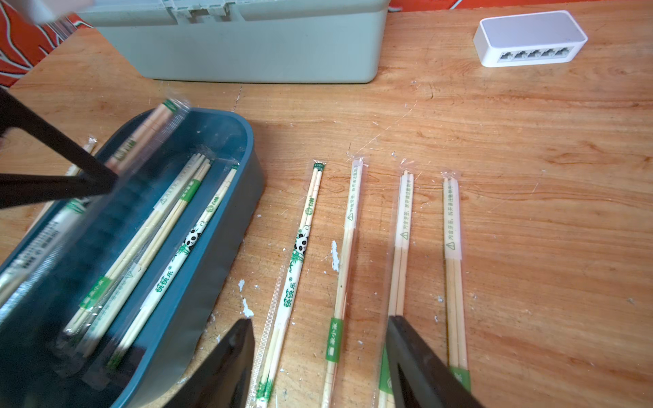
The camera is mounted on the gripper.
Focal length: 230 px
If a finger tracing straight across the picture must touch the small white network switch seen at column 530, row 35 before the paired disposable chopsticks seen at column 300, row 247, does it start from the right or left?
right
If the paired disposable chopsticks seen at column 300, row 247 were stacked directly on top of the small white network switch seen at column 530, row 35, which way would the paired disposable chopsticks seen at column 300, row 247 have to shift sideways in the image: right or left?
right
